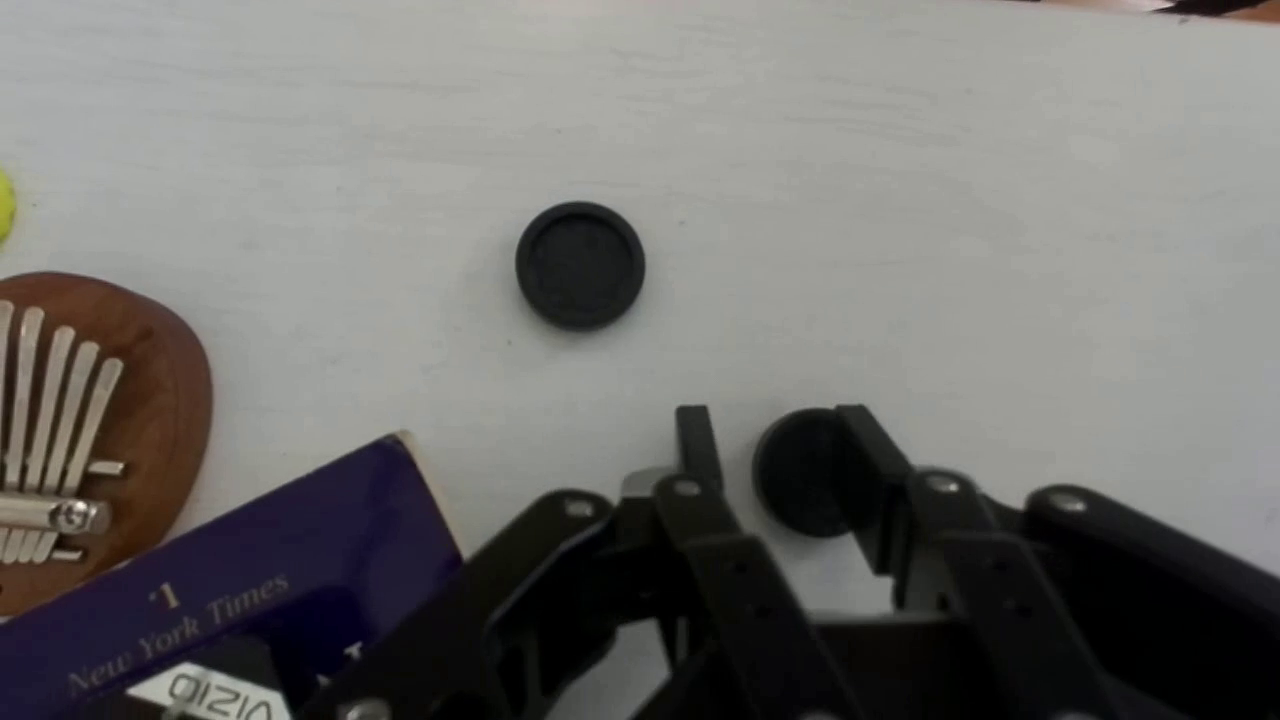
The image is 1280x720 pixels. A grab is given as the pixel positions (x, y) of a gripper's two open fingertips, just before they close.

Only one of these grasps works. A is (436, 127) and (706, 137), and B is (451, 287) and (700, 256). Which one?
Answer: B

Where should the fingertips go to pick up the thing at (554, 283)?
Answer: [[468, 264], [684, 280]]

